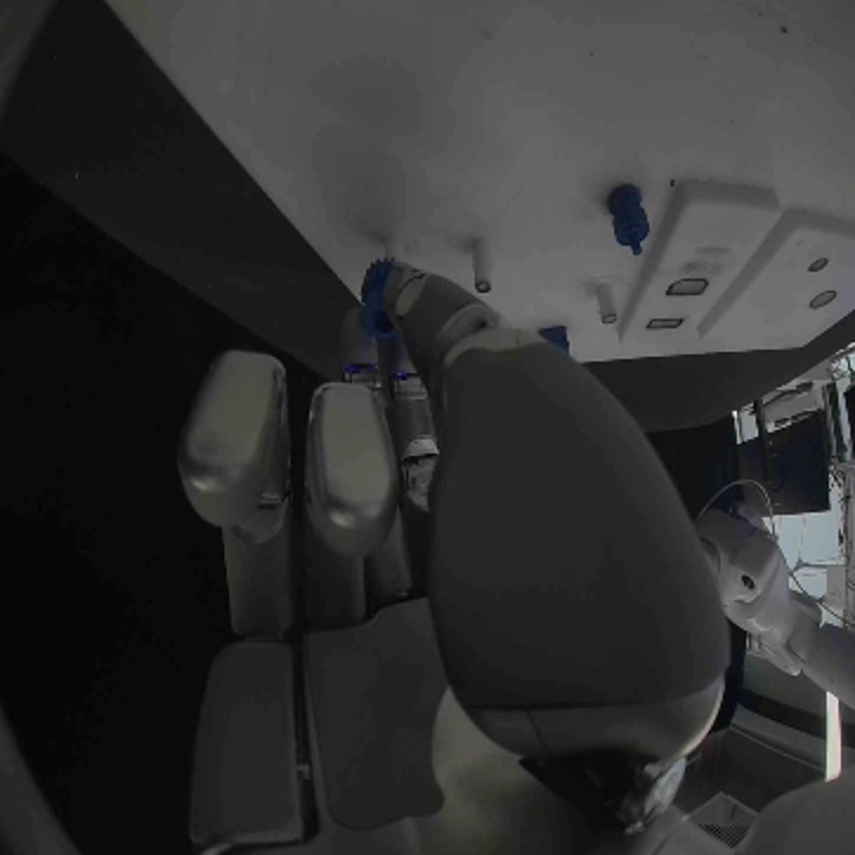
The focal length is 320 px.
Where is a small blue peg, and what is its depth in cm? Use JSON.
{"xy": [624, 209], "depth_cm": 10.4}
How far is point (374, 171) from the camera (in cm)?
10.0
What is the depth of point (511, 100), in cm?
7.9
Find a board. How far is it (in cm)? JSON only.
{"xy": [568, 105], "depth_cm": 7.8}
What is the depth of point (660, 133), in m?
0.081
